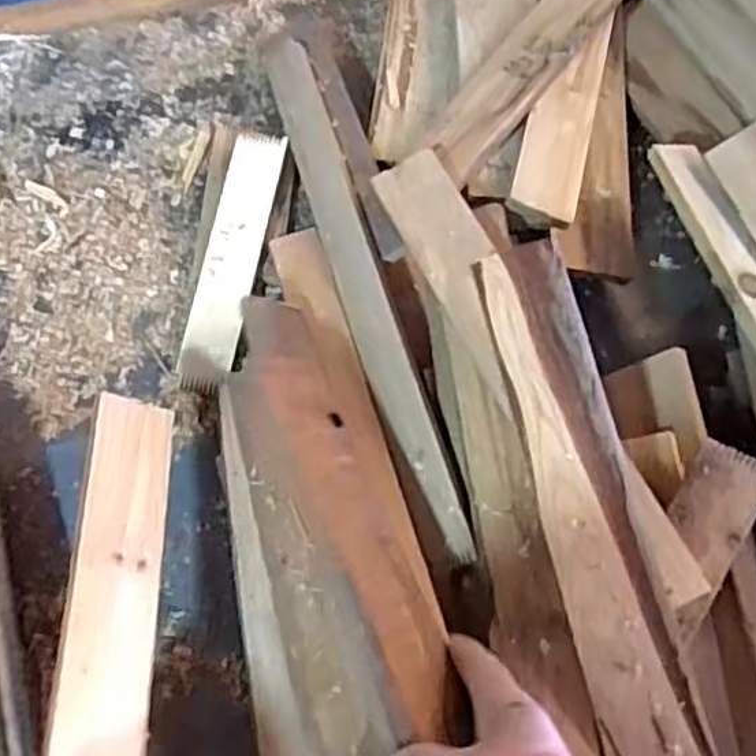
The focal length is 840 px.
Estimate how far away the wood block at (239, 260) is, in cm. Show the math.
Endpoints: (256, 132), (211, 390)
Actual span ≈ 22.8 cm
Apparent span = √((256 - 211)² + (390 - 132)²) = 262 px
Distance from the camera = focal length · actual span / apparent span = 840 · 22.8 / 262 = 73.1 cm
